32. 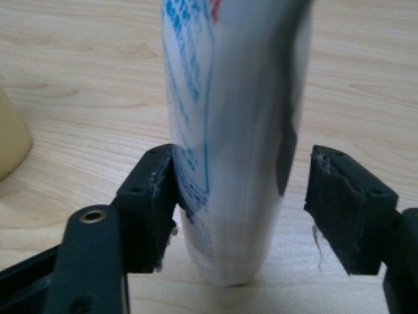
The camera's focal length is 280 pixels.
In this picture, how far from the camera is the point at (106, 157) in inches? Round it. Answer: Approx. 8 inches
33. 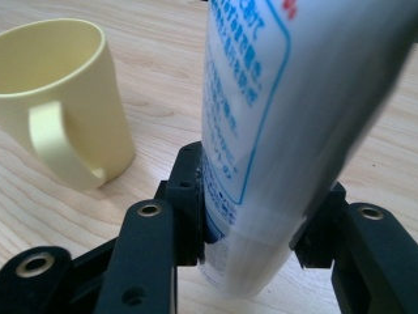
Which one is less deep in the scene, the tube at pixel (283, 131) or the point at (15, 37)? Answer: The tube at pixel (283, 131)
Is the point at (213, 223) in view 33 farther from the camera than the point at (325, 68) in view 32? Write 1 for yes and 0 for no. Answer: 0
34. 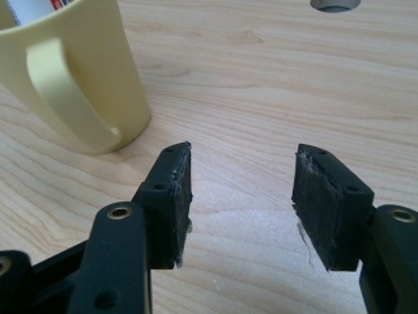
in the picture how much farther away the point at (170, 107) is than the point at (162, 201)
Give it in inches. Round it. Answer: Approx. 6 inches
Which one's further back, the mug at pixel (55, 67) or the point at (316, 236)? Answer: The mug at pixel (55, 67)
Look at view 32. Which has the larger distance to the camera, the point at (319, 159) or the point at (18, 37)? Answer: The point at (18, 37)
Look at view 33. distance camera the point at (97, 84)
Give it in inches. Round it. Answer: Approx. 7 inches
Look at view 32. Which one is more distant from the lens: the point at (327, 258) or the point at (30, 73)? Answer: The point at (30, 73)
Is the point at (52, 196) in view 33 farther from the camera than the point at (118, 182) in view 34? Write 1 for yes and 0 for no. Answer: 1
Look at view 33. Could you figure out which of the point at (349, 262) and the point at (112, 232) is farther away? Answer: The point at (112, 232)
